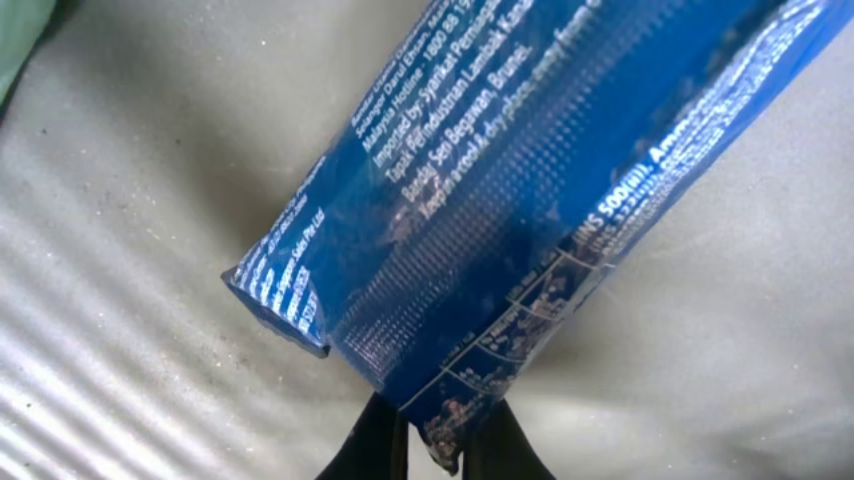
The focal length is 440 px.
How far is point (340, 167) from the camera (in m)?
0.08
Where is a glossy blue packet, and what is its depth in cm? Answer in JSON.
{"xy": [550, 112], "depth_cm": 6.3}
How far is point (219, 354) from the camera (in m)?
0.11
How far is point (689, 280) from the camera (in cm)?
9.2
